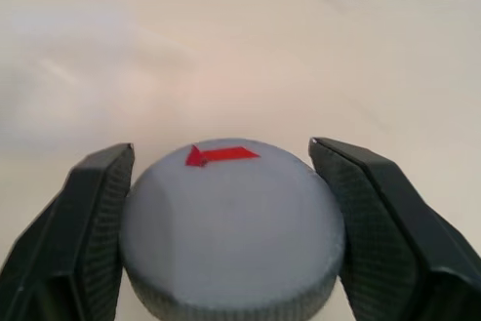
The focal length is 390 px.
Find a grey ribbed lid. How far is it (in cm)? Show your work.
Position in the image: (232, 244)
Edges: (121, 240), (343, 240)
Apparent span = 343 - 121 = 222 px
True span ≈ 4.4 cm
Distance = focal length × true span / apparent span = 390 × 4.4 / 222 = 7.7 cm
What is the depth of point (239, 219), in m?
0.077
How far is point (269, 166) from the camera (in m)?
0.089
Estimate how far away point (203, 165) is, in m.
0.091
